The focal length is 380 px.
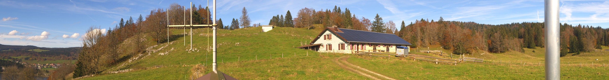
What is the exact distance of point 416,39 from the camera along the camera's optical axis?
216 feet

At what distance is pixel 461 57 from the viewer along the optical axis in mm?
34678

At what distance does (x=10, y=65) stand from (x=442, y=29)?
230 feet

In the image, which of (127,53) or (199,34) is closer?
(127,53)

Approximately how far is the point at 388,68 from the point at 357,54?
11521 millimetres

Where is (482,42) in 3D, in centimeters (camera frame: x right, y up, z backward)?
(3105, -52, -6027)

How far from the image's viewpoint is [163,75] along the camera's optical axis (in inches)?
825

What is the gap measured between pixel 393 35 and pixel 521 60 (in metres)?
16.6

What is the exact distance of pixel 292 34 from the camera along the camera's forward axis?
65441 millimetres

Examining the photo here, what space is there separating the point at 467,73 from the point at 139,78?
19.1 meters

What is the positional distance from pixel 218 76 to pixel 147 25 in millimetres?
67757

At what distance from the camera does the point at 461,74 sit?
22532mm

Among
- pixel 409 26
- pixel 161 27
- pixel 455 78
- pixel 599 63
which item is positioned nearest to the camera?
pixel 455 78

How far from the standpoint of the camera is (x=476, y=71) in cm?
2411

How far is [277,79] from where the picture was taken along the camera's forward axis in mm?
16540

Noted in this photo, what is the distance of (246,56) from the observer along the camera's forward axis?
116ft

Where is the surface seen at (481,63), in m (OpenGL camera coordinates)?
(15.93, -2.00, -31.14)

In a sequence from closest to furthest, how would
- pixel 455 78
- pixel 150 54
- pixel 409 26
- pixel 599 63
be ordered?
pixel 455 78 → pixel 599 63 → pixel 150 54 → pixel 409 26

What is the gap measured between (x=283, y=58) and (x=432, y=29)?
1776 inches

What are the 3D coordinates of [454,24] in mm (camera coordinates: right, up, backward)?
(30660, 3047, -71197)

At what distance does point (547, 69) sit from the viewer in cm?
184

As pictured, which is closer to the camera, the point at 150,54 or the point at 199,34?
the point at 150,54

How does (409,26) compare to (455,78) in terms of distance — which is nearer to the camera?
(455,78)
